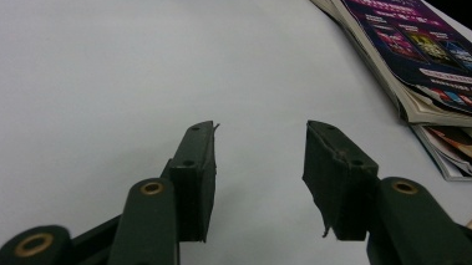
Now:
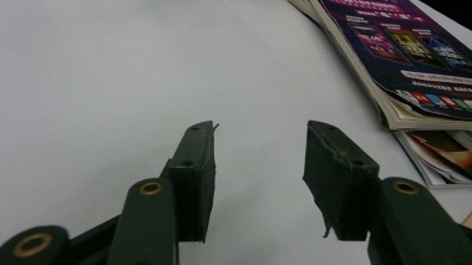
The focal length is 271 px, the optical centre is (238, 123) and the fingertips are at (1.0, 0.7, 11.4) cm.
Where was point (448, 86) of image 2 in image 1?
[466, 86]
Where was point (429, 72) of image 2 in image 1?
[446, 72]
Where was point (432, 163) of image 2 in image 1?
[450, 156]
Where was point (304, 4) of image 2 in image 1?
[324, 1]
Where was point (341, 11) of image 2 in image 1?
[361, 10]
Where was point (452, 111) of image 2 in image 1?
[470, 108]
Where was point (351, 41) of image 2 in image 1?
[372, 38]
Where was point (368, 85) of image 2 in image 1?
[387, 79]
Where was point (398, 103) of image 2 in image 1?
[419, 96]
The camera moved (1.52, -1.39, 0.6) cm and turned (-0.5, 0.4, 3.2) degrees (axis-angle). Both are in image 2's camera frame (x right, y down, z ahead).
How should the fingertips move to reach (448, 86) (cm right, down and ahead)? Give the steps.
In image 1: (466, 86)
Lens distortion: small
Corrected for the turn = (466, 86) rotated by (0.5, -0.4, -3.2) degrees = (461, 71)
Disparity in y = 71 - 86 = -15 px
Pixels from centre = 71 - 123 = -52 px
Depth = (focal length * move down - pixels from centre * move ahead) / disparity = (271 * (-1.39) - (-52) * 0.6) / (-15) = (-376.69 - (-31.2)) / (-15) = -345.49 / (-15) = 23.0 cm
Right of the camera: about 18.1 cm
Down from the camera: about -3.2 cm
Offset = (right, down, depth) - fingertips = (18.1, -3.2, 23.0) - (1.0, 0.7, 11.4) = (17.1, -3.9, 11.6) cm
If I closed now, would that point be between the fingertips? no
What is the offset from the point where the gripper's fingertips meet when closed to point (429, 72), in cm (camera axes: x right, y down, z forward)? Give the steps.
In image 1: (446, 72)
Lens distortion: small
Corrected for the turn = (446, 72) rotated by (0.5, -0.4, -3.2) degrees = (440, 58)
Disparity in y = 58 - 72 = -14 px
Pixels from centre = 58 - 123 = -65 px
Depth = (focal length * move down - pixels from centre * move ahead) / disparity = (271 * (-1.39) - (-65) * 0.6) / (-14) = (-376.69 - (-39)) / (-14) = -337.69 / (-14) = 24.1 cm
Right of the camera = (x - centre x) * depth / focal length = (429 - 238) * 24.1 / 271 = 17.0 cm
Down from the camera = (y - centre y) * depth / focal length = (72 - 123) * 24.1 / 271 = -4.5 cm
Offset = (right, down, depth) - fingertips = (17.0, -4.5, 24.1) - (1.0, 0.7, 11.4) = (16.0, -5.2, 12.7) cm
If I closed now, would that point be between the fingertips? no
